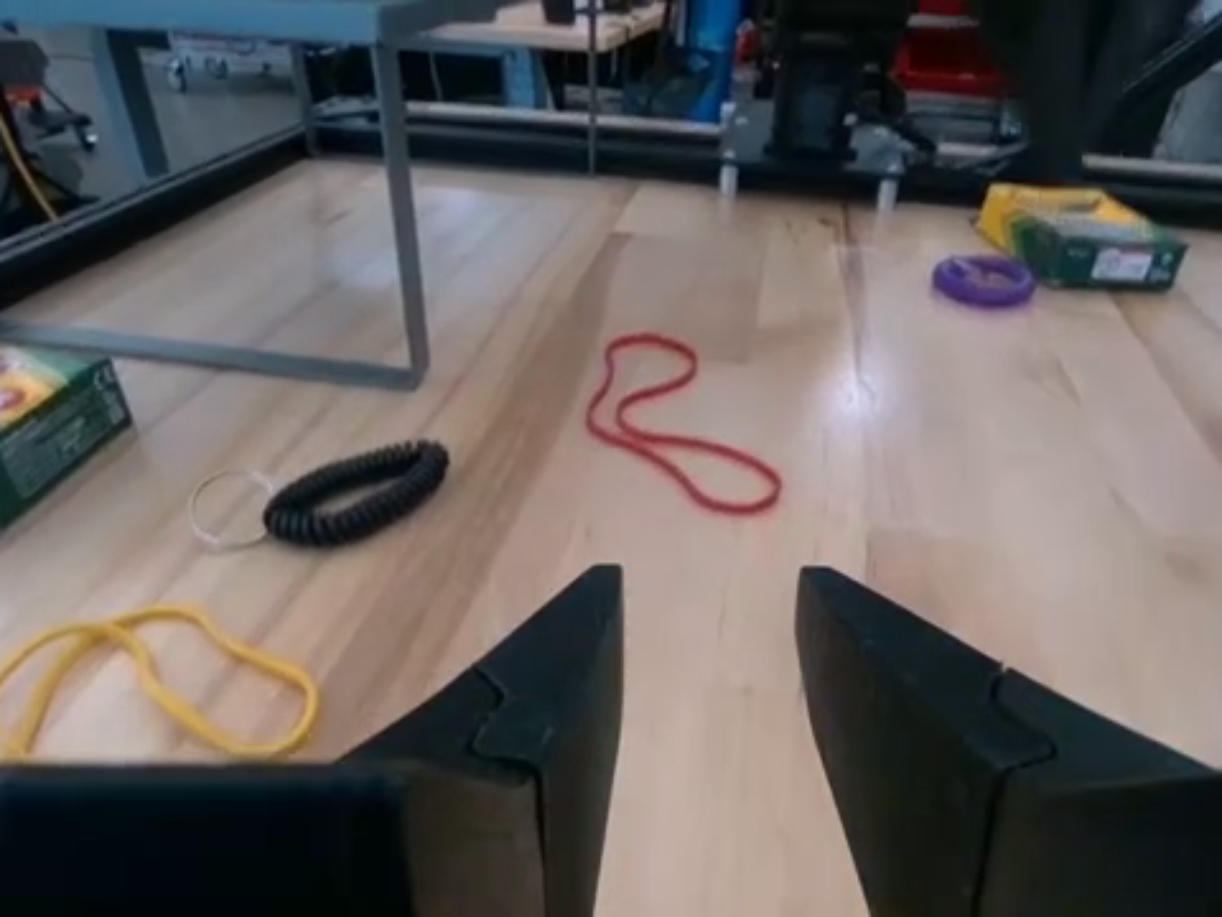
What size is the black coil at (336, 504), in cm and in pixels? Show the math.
Physical span ~ 5.8 cm
Endpoints: (265, 529), (446, 468)
Span in the image = sqrt((446 - 265)**2 + (529 - 468)**2) = 191 px
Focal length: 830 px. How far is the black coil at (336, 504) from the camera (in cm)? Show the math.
Depth = focal length * physical span / span in the image = 830 * 5.8 / 191 = 25.2 cm
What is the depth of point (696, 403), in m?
0.327
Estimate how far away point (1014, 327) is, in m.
0.401
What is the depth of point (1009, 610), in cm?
23.7
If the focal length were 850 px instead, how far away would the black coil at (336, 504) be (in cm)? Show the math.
Depth = focal length * physical span / span in the image = 850 * 5.8 / 191 = 25.8 cm
